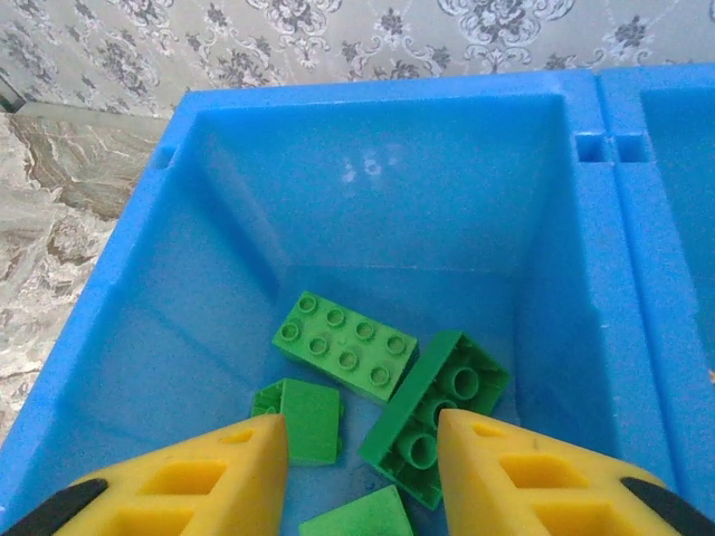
| range to the studded green brick at pixel (344, 345) | 0.20 meters |
| range to the spot at pixel (398, 184) | 0.18 meters |
| range to the spot at pixel (492, 183) | 0.17 meters |
| range to the spot at pixel (556, 78) | 0.14 meters |
